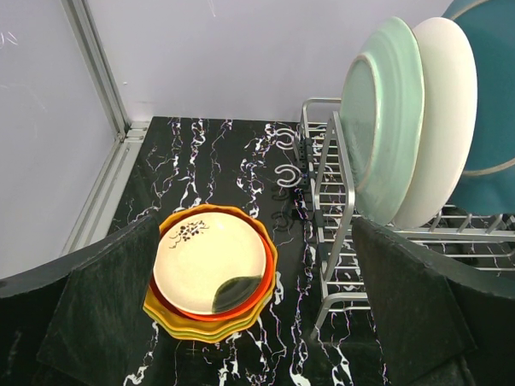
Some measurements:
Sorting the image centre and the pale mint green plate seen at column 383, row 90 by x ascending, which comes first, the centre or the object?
the centre

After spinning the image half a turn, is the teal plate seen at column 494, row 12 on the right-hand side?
no

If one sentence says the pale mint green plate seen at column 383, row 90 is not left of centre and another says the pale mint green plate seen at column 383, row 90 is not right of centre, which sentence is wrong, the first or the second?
the second

